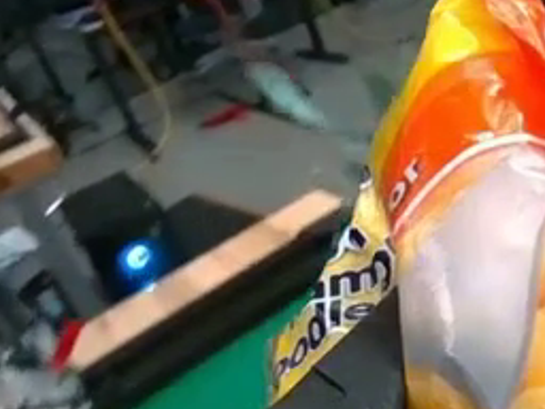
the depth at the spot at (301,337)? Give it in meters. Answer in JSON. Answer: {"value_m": 0.12}
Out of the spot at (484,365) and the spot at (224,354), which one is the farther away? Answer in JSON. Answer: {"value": "spot at (224,354)"}
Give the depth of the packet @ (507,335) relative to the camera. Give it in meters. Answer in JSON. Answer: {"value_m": 0.07}
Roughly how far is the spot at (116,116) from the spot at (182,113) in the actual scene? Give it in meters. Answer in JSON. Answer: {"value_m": 0.43}
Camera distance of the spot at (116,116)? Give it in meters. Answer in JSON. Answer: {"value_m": 5.04}
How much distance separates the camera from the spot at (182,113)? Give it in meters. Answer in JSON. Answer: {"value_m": 5.14}
